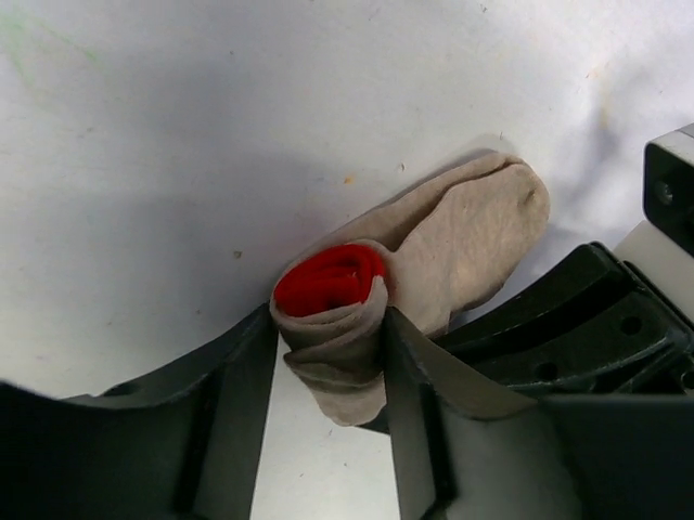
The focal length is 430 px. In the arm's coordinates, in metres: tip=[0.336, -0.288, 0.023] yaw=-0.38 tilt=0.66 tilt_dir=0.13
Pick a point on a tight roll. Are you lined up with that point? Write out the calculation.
Tight roll: pixel (336, 324)
Where the gripper would land if lowered vertically: (328, 313)
Offset right in the picture ≈ -0.006 m
Offset up in the picture ≈ 0.009 m (measured in the arm's xy plane; from this camera angle, the point appears below the landing spot)
Picture right, in the arm's axes = (cos(yaw), sin(yaw)) = (cos(-0.38), sin(-0.38)) = (0.929, -0.371)
Picture up, in the arm's axes = (-sin(yaw), cos(yaw)) = (0.371, 0.929)
Move = offset right * picture right + offset up * picture up = -0.006 * (0.929, -0.371) + 0.009 * (0.371, 0.929) = (-0.002, 0.011) m
Goal = tip + move = (0.336, -0.288) + (-0.002, 0.011) = (0.334, -0.277) m
Distance to move = sqrt((-0.002)^2 + 0.011^2) = 0.011 m
Lined up (within 0.02 m)? 0.011 < 0.02, so yes
